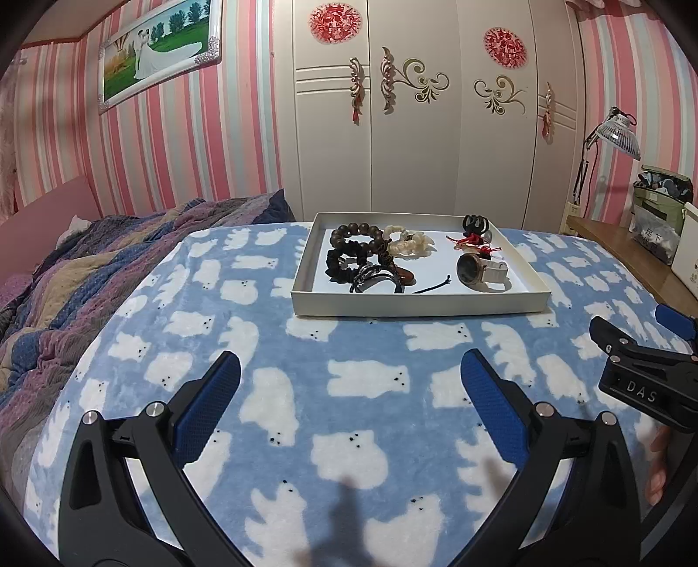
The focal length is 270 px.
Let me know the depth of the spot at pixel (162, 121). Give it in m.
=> 1.411
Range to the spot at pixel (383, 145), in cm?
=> 104.3
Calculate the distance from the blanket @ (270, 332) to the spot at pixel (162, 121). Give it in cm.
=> 213.8
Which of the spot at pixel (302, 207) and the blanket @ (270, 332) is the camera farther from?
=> spot at pixel (302, 207)
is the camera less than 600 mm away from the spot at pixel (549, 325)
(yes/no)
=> yes
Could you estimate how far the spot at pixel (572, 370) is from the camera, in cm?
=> 21.3
